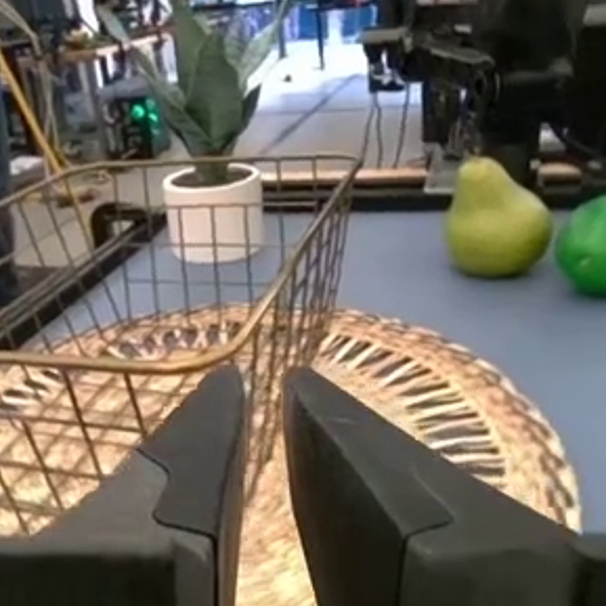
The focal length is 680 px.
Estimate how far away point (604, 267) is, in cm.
46.3
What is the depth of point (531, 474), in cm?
32.4
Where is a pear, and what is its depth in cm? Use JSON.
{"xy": [498, 221], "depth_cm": 51.5}
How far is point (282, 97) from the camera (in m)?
5.202
